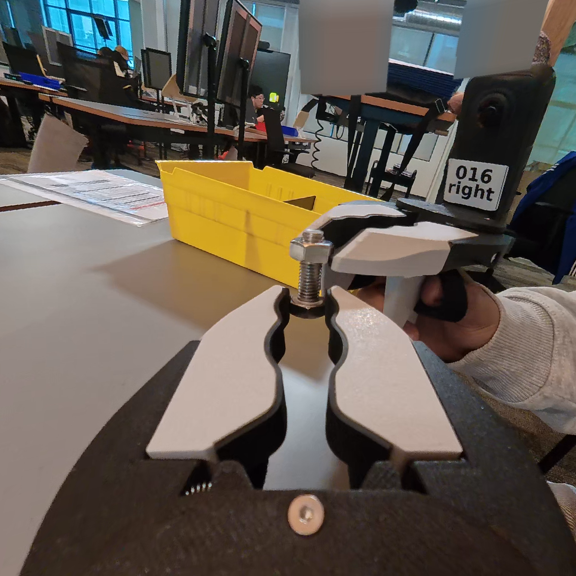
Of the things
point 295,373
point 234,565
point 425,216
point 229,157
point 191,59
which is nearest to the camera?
point 234,565

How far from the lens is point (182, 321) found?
0.30m

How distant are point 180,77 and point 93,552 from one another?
3.903 feet

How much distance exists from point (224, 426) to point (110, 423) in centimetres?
2.7

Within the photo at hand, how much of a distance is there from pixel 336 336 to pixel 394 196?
4.64m

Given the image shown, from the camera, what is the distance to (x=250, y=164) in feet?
1.88

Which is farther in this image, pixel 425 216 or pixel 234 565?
pixel 425 216

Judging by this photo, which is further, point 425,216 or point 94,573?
point 425,216

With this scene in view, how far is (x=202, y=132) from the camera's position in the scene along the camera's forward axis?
2.74m

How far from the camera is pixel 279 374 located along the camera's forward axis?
0.08m

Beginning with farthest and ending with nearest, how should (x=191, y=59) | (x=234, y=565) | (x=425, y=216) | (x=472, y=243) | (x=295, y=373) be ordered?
(x=191, y=59)
(x=295, y=373)
(x=425, y=216)
(x=472, y=243)
(x=234, y=565)

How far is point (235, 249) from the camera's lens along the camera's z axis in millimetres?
410

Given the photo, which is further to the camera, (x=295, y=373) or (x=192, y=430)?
(x=295, y=373)

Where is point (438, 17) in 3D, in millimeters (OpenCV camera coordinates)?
(2296, -4012, 4657)

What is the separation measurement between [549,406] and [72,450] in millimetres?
342

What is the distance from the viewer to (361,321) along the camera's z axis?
0.326ft

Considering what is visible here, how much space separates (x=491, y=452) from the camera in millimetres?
57

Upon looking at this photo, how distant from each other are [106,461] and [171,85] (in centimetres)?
282.0

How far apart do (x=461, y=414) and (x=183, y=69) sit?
1187mm

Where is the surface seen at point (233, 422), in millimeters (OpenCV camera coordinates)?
(-12, 31, 68)

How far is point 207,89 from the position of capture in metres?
1.15

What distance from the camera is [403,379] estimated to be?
0.08 m

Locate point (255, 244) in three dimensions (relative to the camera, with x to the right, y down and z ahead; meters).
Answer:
(-0.038, -0.051, 0.389)
